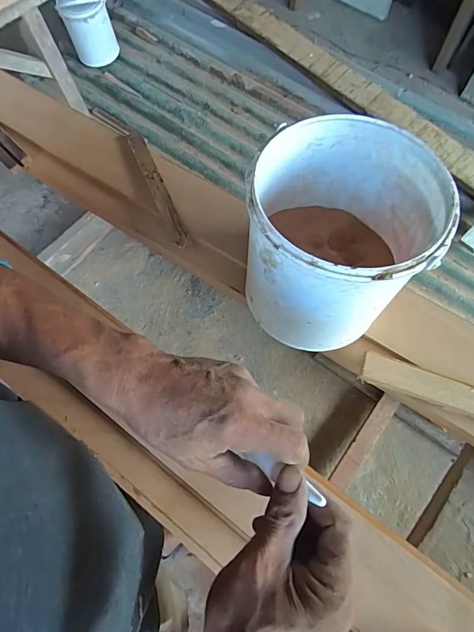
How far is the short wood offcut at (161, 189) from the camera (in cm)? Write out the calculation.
Endpoints: (131, 132), (184, 247)
Physical size ≈ 18.8 cm
Apparent size = √((184 − 131)² + (247 − 132)²) = 127 px
Focal length ≈ 380 px
Distance = focal length × physical size / apparent size = 380 × 18.8 / 127 = 56.3 cm
